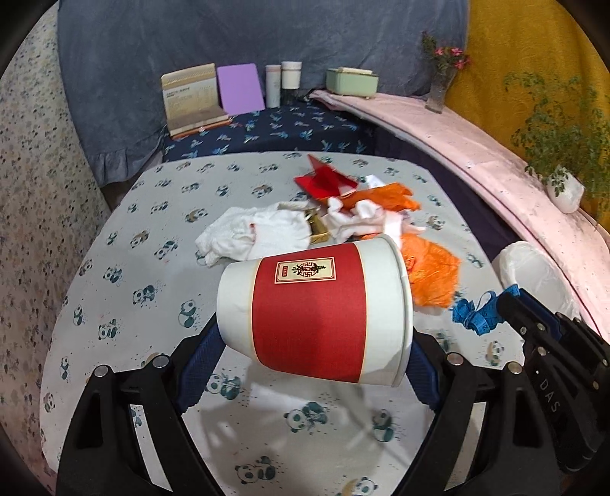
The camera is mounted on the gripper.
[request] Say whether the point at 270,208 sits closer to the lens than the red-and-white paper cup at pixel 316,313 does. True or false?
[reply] False
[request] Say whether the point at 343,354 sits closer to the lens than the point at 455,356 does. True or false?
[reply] False
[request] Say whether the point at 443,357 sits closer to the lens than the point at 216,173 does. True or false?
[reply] True
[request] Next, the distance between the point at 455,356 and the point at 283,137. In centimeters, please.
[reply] 66.0 centimetres
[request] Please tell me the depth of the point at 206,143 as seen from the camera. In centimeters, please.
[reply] 57.8 centimetres
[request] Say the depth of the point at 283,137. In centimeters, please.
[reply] 61.3 centimetres
